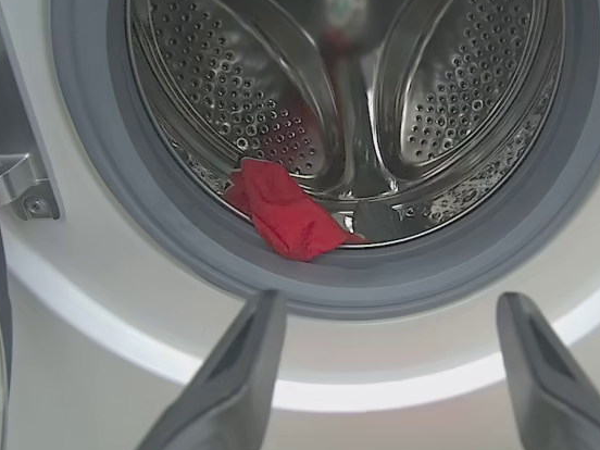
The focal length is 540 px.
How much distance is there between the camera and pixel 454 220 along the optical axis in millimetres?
386

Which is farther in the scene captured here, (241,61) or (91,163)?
(241,61)

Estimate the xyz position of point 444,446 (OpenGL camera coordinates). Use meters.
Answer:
(0.116, -0.180, -0.412)

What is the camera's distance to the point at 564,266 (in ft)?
1.115

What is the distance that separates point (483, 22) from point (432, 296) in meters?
0.352

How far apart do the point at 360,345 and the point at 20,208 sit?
0.230 m

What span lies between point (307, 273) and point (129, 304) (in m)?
0.116

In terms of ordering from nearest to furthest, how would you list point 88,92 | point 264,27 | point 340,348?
point 88,92
point 340,348
point 264,27

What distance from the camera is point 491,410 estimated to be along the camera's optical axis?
389 mm

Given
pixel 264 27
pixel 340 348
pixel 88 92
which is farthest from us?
pixel 264 27

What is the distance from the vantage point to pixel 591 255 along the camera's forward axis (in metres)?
0.333

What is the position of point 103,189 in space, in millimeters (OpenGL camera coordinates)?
(-111, 20, -329)

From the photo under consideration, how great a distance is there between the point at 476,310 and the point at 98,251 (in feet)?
0.824

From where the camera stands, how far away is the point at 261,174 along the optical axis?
45.5cm

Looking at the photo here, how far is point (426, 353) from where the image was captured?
1.263ft

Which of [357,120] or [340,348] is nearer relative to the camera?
[340,348]

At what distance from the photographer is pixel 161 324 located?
0.379 meters

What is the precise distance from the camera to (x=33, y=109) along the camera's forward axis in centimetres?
30.6

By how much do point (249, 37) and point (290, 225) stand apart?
0.314 m

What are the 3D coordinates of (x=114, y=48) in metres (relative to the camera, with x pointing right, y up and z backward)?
(-0.095, 0.092, -0.296)

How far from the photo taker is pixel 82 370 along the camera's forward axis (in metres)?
0.376

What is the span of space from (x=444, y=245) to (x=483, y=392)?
0.116 metres
